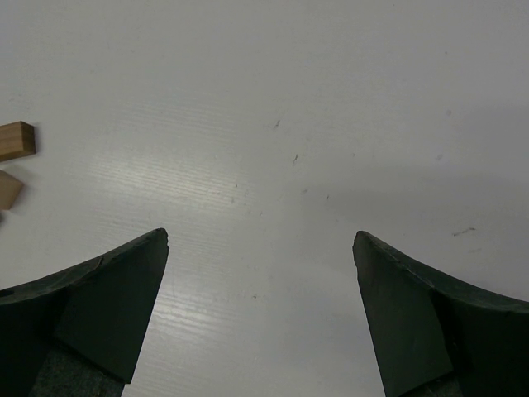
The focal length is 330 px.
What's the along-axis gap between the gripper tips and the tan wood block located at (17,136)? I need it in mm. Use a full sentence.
The along-axis distance from the fingertips to the tan wood block located at (17,136) works out to 155 mm.
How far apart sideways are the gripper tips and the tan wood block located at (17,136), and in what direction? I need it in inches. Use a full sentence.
Compared with the fingertips, the tan wood block located at (17,136) sits off to the side by 9.2 in to the left.
